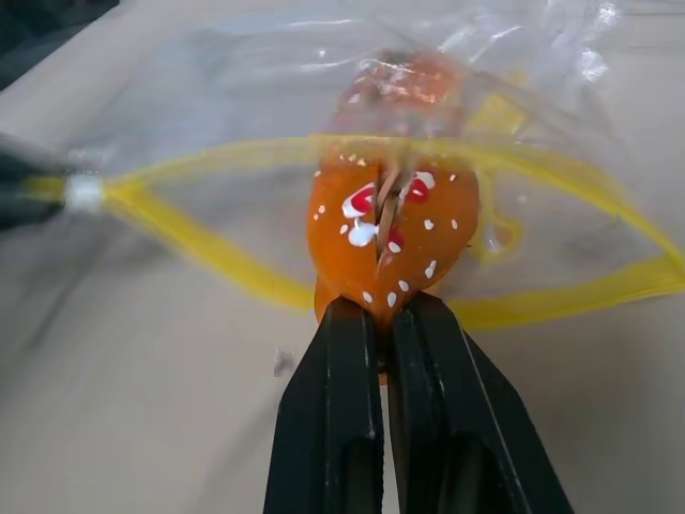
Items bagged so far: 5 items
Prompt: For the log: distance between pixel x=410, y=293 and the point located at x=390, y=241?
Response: approximately 0.4 inches

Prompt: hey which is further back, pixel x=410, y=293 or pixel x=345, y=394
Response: pixel x=410, y=293

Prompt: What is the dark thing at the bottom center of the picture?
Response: It is a pair of black gripper jaws.

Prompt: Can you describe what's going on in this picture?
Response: Black gripper jaws are at a glossy orange object with white and red spots, beside an open clear plastic bag with a yellow-edged opening, on a pale surface.

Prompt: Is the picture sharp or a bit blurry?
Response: Somewhat soft and blurry

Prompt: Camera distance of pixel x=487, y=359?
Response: approximately 2.6 inches

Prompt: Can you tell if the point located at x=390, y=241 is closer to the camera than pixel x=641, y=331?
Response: yes

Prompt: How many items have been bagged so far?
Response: So far, 5 items have been bagged.

